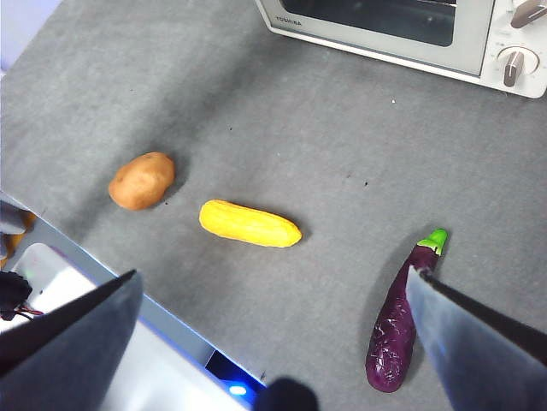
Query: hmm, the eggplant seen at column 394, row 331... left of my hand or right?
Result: Right.
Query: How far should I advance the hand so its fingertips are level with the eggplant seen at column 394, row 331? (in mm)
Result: ~197 millimeters.
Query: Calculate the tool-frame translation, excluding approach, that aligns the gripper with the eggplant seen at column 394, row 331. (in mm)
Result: Right 109 millimeters, down 176 millimeters.
